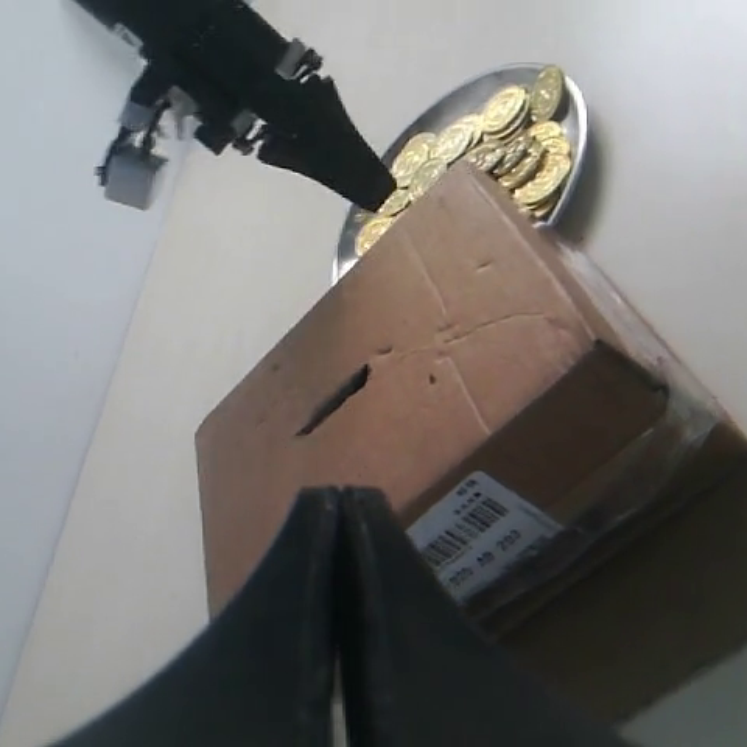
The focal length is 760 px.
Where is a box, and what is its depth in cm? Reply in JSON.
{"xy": [464, 380], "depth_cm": 27.0}
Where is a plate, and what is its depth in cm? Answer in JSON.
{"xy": [475, 92], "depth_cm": 53.0}
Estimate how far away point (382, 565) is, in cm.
9.0
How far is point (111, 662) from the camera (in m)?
0.563
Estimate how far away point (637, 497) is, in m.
0.276
